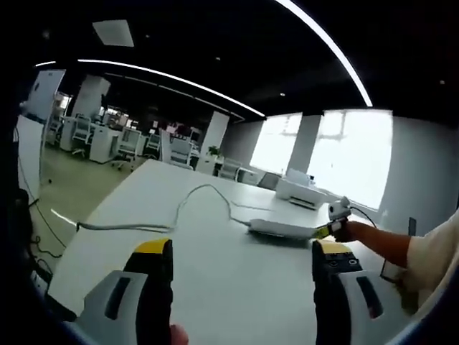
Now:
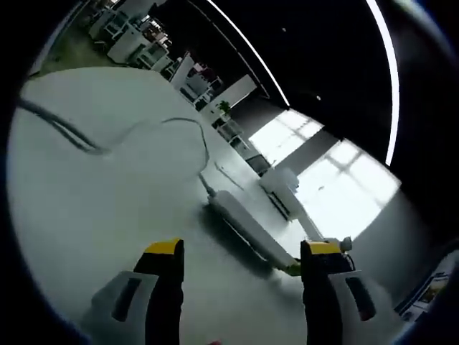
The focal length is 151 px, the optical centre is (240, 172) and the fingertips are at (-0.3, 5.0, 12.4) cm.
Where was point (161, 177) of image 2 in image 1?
[213, 229]
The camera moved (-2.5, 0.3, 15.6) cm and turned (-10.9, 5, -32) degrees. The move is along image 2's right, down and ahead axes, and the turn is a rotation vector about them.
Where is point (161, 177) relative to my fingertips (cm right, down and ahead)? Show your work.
Match in image 1: (213, 229)
Lens distortion: too large to triangulate
Estimated depth: about 19.4 cm
Right of the camera: about -11.3 cm
Down from the camera: about 0.8 cm
Offset = (right, down, depth) - fingertips = (-11.3, 0.8, 19.4) - (-0.3, 5.0, 12.4) = (-11.0, -4.2, 7.0) cm
If I closed now, would that point be between the fingertips? no
